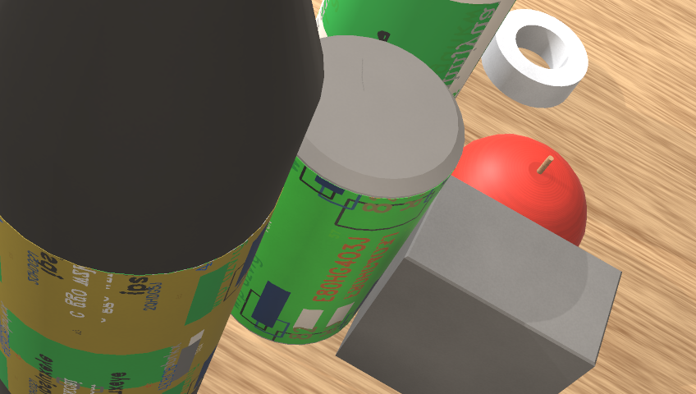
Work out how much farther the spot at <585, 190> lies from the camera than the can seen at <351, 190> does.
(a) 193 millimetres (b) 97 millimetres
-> (a)
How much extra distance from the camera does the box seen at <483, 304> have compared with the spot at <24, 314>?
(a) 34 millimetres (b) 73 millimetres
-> (b)
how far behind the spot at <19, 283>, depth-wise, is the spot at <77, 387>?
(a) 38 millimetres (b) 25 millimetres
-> (a)
